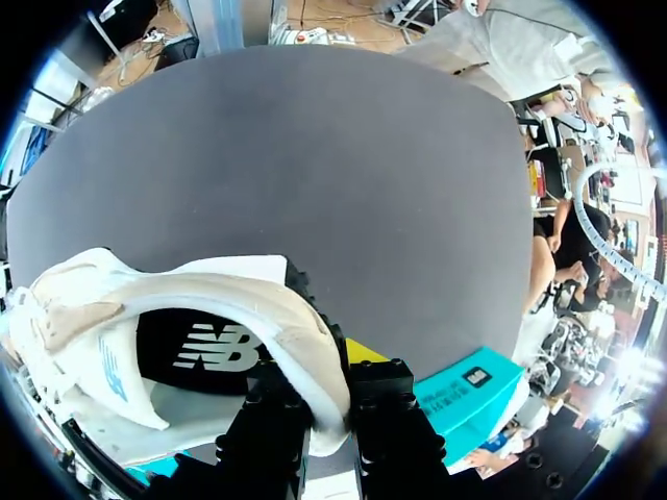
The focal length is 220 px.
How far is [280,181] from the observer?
262 millimetres

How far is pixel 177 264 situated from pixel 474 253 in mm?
499

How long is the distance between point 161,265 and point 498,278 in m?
0.643

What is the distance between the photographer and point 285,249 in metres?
0.276

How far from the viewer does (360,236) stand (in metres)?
0.299

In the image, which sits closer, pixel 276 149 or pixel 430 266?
pixel 276 149

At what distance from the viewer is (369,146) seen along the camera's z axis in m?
0.285

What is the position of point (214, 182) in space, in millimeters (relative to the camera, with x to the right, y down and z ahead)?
(-148, -92, 240)

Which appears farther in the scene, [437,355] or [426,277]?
[437,355]

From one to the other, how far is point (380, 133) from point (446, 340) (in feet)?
1.300

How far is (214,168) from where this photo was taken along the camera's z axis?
23.7 centimetres

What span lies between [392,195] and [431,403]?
375 mm

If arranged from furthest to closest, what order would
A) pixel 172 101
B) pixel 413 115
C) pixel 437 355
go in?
pixel 437 355
pixel 413 115
pixel 172 101

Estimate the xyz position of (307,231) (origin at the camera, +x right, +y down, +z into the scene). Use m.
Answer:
(-0.030, -0.030, 0.280)

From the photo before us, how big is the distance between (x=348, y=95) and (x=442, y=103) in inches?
7.79

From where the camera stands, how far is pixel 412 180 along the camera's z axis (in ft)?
1.013

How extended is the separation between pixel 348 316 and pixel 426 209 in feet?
0.670

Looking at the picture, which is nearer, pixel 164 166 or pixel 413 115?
pixel 164 166

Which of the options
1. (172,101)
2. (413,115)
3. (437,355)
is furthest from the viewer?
(437,355)

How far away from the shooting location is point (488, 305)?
404 mm

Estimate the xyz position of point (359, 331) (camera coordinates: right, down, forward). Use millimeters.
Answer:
(42, 116, 320)

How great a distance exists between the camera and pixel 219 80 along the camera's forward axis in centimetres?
21.3

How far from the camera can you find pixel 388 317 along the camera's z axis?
12.98 inches
